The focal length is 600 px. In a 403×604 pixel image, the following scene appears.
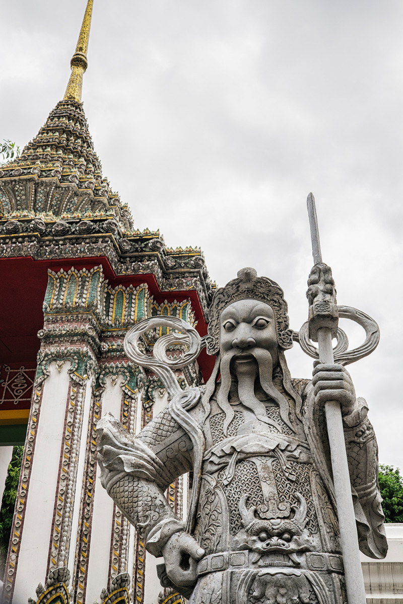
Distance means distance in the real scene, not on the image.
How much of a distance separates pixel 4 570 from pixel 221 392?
4.05 meters

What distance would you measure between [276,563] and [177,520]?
2.15ft

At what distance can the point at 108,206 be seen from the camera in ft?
32.9

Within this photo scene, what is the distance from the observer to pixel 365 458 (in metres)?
3.61

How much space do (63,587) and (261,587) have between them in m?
3.53

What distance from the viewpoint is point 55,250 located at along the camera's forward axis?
7.93 m

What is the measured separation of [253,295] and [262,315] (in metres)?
0.20

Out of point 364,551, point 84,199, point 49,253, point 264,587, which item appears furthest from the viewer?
point 84,199

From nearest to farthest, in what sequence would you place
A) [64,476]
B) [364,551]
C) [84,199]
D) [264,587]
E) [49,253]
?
1. [264,587]
2. [364,551]
3. [64,476]
4. [49,253]
5. [84,199]

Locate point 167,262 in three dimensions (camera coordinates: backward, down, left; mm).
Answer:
(-8531, -558, 480)

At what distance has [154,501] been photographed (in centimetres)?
351

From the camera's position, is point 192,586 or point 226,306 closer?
point 192,586

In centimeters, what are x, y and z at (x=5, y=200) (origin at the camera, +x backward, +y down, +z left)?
(-1001, -169, 325)

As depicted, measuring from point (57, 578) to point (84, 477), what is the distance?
1.22 meters

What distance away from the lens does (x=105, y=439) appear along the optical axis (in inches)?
148

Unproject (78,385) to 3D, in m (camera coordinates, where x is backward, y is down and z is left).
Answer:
(-7.18, 0.99, 1.46)

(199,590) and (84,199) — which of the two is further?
(84,199)

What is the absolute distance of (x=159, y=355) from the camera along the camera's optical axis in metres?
4.32

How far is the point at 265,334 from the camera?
158 inches

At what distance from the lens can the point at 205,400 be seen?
3.97 metres

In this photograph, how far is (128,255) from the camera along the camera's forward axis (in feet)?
27.1

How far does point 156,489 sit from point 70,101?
10.5 metres

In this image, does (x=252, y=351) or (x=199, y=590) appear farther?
(x=252, y=351)
